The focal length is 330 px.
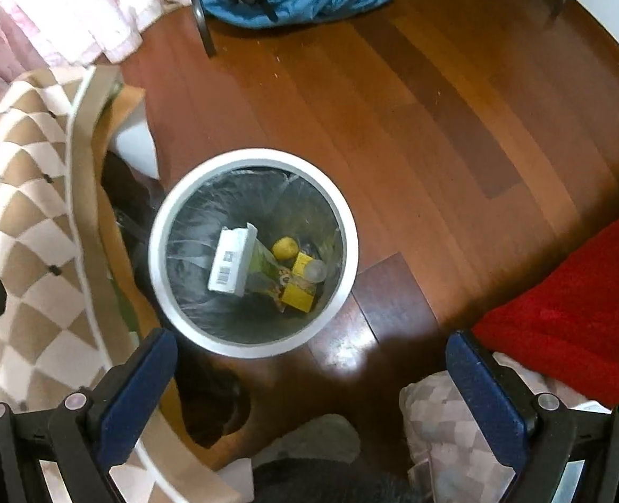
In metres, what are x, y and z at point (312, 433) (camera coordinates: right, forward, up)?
(0.006, 0.512, -0.319)

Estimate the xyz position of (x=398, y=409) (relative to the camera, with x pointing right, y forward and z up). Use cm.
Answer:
(17.0, 56.3, -30.4)

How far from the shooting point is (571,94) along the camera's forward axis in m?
0.684

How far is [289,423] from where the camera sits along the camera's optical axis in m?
0.571

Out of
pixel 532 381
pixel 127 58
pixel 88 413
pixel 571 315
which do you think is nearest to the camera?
pixel 88 413

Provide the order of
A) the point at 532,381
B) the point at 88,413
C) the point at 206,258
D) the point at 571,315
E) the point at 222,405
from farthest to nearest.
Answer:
1. the point at 222,405
2. the point at 206,258
3. the point at 571,315
4. the point at 532,381
5. the point at 88,413

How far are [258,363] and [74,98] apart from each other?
0.558m

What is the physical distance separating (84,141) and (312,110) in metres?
0.503

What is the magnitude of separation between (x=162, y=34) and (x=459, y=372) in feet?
3.850

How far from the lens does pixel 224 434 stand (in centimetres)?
55.9

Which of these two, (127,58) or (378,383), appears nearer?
(378,383)

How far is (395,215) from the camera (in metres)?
0.643

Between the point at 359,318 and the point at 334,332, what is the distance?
0.174 ft

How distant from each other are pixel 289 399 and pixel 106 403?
569 millimetres

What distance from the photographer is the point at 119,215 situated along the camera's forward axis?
59.0 centimetres

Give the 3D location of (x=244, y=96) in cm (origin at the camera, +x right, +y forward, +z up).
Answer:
(-16.0, 73.2, 37.9)

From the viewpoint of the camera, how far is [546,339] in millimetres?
295

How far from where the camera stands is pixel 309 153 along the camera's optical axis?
68.5cm

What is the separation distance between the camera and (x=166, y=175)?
2.301 feet

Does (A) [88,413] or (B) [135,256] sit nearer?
(A) [88,413]

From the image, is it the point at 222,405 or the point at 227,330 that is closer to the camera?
the point at 227,330

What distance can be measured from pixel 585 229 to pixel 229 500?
888mm

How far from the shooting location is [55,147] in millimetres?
303
